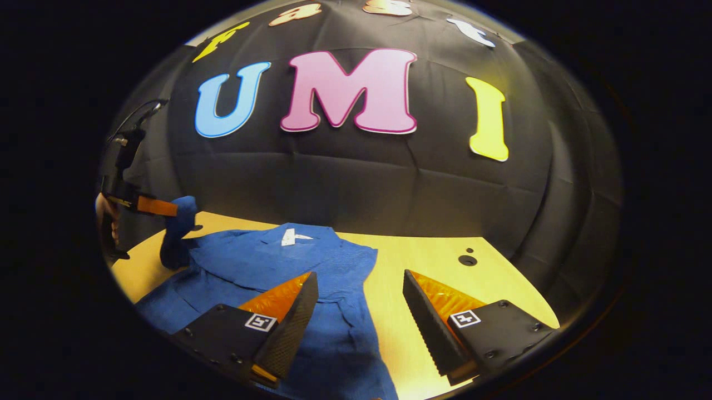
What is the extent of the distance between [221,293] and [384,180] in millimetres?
468

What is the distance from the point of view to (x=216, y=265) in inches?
10.66

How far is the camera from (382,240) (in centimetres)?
47.2

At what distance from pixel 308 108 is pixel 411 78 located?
0.921 ft

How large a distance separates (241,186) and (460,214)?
715 mm

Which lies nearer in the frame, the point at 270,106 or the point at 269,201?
the point at 270,106

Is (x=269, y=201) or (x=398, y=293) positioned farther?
(x=269, y=201)

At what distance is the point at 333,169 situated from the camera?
466 mm

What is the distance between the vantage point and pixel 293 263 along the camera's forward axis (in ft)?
1.176

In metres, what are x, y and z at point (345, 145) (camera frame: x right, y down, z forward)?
(-0.030, -0.171, 0.431)

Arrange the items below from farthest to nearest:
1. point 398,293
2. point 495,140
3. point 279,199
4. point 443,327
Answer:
point 279,199 → point 495,140 → point 398,293 → point 443,327

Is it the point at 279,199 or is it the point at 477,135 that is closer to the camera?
the point at 477,135

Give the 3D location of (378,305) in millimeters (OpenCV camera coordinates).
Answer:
(34, 181, 240)

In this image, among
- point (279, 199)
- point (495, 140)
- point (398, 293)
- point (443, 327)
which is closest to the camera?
point (443, 327)

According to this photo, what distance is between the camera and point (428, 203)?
0.471 m

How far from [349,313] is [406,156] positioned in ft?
1.317

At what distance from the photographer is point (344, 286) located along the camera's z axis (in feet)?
0.892

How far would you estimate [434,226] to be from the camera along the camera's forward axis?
500 millimetres

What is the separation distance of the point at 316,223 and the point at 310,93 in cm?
43.8

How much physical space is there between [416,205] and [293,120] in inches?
17.02

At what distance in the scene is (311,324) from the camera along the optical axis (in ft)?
0.615

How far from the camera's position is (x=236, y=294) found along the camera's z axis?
207 millimetres

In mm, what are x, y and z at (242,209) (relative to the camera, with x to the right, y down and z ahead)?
(-426, 22, 563)
